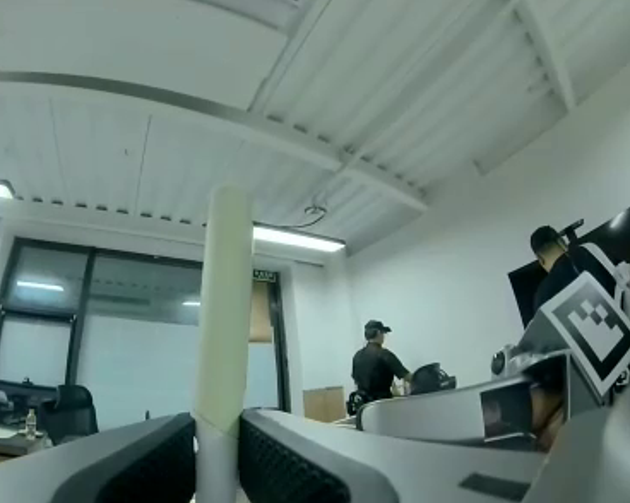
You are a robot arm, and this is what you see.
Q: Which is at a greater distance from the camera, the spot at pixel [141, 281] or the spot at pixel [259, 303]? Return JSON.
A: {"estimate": "spot at pixel [259, 303]"}
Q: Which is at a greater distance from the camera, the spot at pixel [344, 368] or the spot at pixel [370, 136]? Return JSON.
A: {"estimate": "spot at pixel [344, 368]"}
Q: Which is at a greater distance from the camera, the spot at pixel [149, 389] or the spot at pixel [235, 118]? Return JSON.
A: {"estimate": "spot at pixel [149, 389]"}
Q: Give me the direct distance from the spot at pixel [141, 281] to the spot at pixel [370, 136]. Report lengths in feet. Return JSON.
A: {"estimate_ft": 10.0}
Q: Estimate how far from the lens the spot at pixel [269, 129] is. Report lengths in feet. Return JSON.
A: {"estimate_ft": 6.5}
